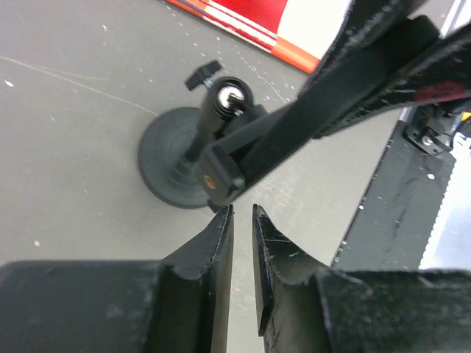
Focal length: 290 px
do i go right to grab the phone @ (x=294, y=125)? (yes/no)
yes
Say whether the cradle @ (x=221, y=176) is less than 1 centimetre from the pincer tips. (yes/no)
no
